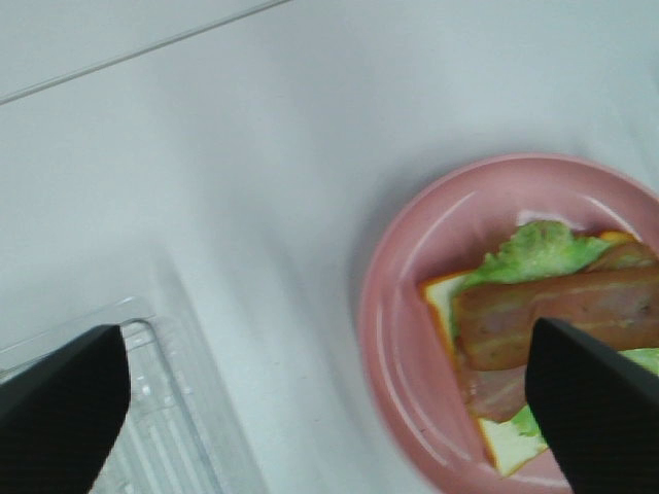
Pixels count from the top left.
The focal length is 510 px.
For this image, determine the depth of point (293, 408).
29.7 cm.
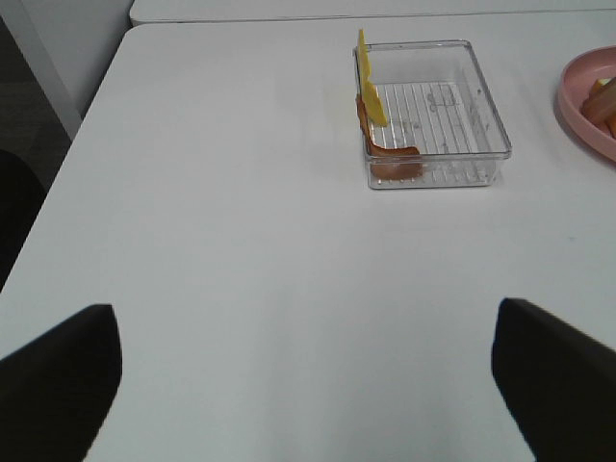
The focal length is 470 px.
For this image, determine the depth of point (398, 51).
55.4 cm.
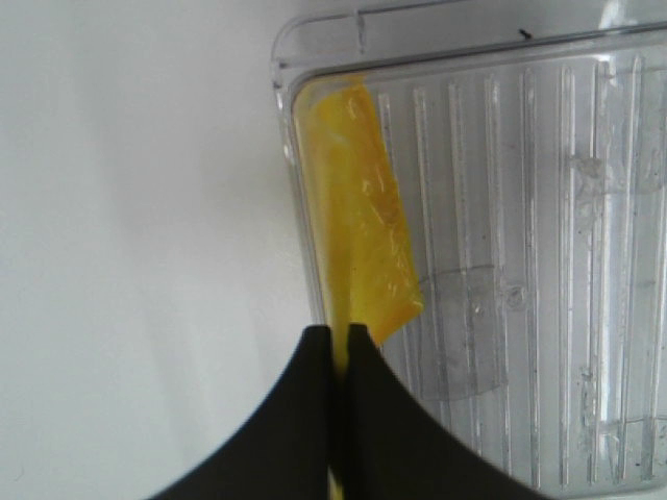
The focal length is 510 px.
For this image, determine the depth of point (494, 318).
18.4 cm.
